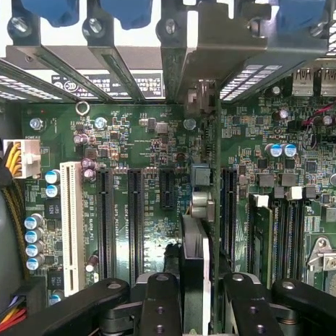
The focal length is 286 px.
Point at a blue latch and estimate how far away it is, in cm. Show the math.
Pixel: (58, 4)
Opposite edges: (25, 8), (78, 8)
Size in the image = 78 - 25 = 53 px
Physical size ≈ 1.2 cm
Distance = focal length × physical size / size in the image = 286 × 1.2 / 53 = 6.5 cm
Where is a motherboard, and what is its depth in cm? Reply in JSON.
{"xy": [129, 134], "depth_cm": 18.8}
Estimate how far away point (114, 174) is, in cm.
18.9
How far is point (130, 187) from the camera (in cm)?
18.9
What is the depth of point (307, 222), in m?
0.196
